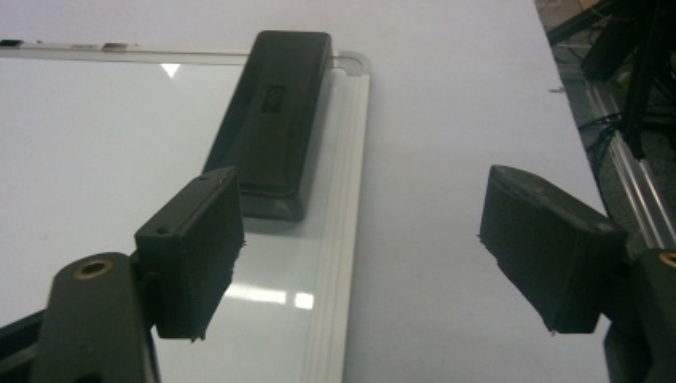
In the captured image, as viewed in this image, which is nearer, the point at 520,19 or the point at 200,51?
the point at 200,51

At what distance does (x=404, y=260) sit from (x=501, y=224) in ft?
0.32

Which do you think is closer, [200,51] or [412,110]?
[412,110]

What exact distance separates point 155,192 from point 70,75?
14.2 cm

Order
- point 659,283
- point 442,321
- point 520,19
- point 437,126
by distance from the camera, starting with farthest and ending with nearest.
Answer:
point 520,19, point 437,126, point 442,321, point 659,283

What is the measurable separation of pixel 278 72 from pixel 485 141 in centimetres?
14.0

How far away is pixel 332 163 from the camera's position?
215 mm

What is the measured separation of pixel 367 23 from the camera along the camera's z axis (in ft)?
0.99

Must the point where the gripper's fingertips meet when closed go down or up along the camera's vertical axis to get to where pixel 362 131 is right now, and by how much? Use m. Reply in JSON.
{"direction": "up", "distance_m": 0.045}

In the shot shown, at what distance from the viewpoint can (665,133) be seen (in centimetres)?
108.7

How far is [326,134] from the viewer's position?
0.750 feet

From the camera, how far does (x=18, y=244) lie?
19.4 cm

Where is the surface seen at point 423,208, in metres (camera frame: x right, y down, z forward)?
(0.050, 0.010, 0.201)

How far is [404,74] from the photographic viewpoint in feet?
0.87

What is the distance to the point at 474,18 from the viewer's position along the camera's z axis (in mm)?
302

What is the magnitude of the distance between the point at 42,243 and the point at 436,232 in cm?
22.1

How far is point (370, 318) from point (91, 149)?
0.21 m

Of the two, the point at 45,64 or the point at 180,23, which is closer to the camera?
the point at 45,64

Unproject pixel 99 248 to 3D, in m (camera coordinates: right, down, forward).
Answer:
(-0.132, 0.032, 0.191)

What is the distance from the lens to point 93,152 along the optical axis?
228mm

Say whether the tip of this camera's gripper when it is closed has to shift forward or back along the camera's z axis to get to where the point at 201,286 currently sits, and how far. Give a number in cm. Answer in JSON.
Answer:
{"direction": "back", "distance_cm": 3.8}

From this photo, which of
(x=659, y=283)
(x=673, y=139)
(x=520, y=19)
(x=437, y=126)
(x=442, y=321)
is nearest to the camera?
(x=659, y=283)

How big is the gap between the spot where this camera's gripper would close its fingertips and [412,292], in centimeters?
8.2

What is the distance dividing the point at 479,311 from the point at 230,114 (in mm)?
166

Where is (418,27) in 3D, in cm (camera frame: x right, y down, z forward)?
(7.0, -14.0, 29.7)

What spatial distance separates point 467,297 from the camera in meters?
0.17

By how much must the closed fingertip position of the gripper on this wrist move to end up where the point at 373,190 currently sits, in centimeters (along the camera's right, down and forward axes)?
(1.3, -0.7, 9.6)
